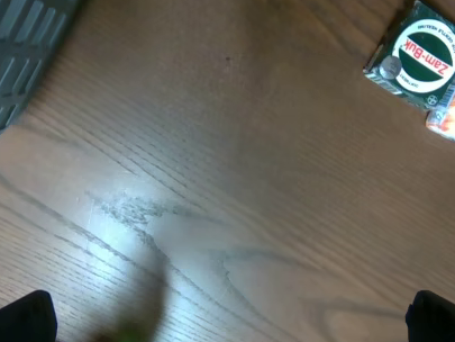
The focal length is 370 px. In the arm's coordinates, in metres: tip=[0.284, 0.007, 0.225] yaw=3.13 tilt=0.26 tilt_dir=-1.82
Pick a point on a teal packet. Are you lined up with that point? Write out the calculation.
Teal packet: at (417, 64)
Spot straight below the gripper: (211, 168)
Error right in the picture ≈ 0.163 m
Error up in the picture ≈ 0.089 m
Picture right, in the arm's axes = (cos(yaw), sin(yaw)) = (cos(3.13), sin(3.13)) = (-1.000, 0.012)
Picture up, in the arm's axes = (-sin(yaw), cos(yaw)) = (-0.012, -1.000)
Move = error right · picture right + error up · picture up = 0.163 · (-1.000, 0.012) + 0.089 · (-0.012, -1.000) = (-0.164, -0.087) m
Goal = tip + move = (0.284, 0.007) + (-0.164, -0.087) = (0.120, -0.080) m
Distance to move = √((-0.164)² + (-0.087)²) = 0.186 m
Lined up (within 0.02 m)? 0.186 ≥ 0.02, so no
